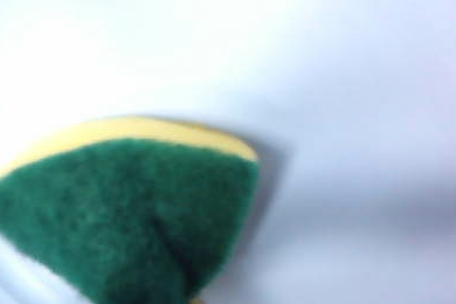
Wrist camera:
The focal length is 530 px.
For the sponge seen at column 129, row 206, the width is 6.1 cm.
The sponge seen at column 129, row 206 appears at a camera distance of 13.4 cm.
